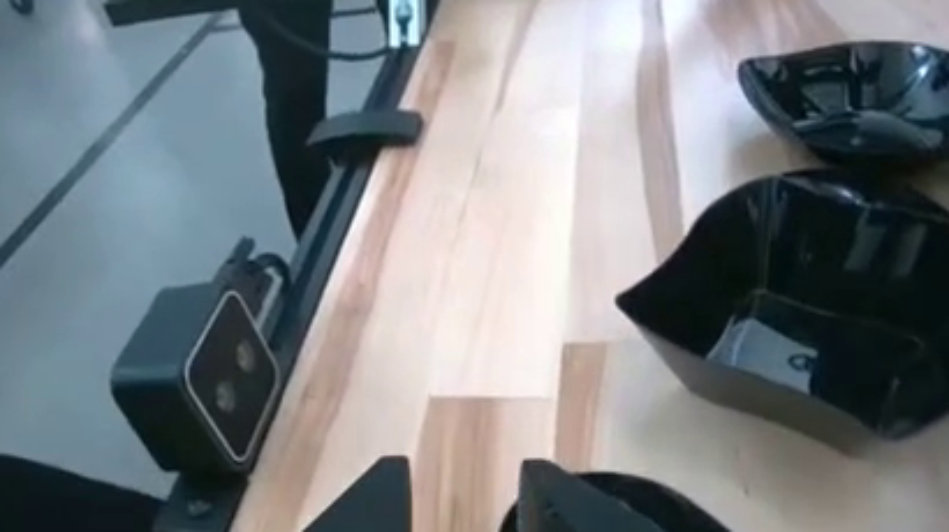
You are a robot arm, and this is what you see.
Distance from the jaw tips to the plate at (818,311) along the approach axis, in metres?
about 0.146 metres
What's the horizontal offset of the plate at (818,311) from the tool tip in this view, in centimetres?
13.2 centimetres to the right
